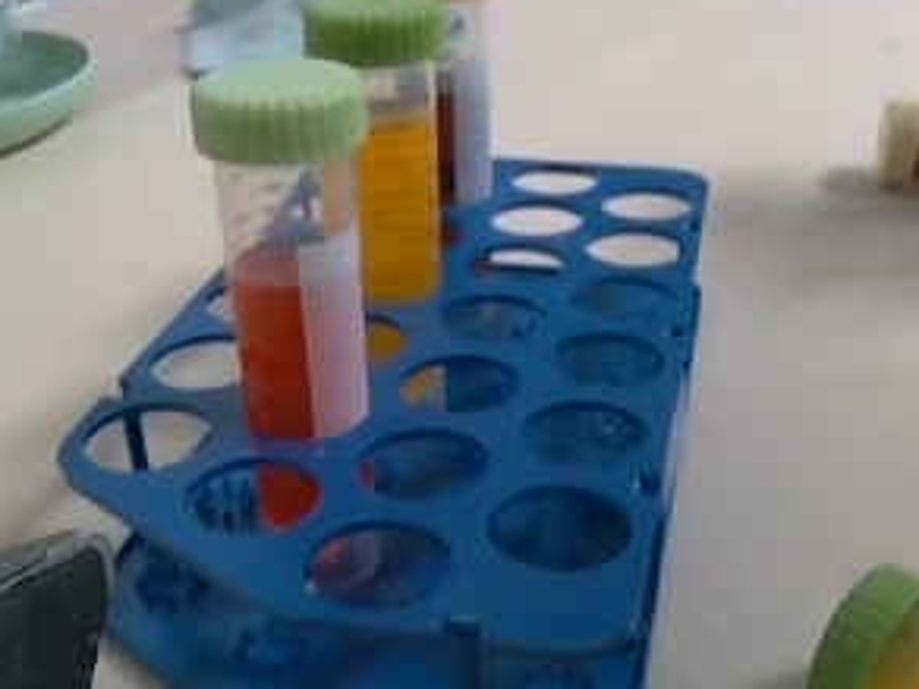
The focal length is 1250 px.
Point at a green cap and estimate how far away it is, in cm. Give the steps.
Location: (281, 114)
Edges: (193, 113), (363, 113)
Size in pixels = 363 − 193 = 170 px
True size ≈ 3.2 cm
Depth = focal length × true size / size in pixels = 1250 × 3.2 / 170 = 23.5 cm
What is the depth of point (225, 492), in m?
0.263
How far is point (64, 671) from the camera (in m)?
0.090
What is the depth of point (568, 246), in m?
0.353
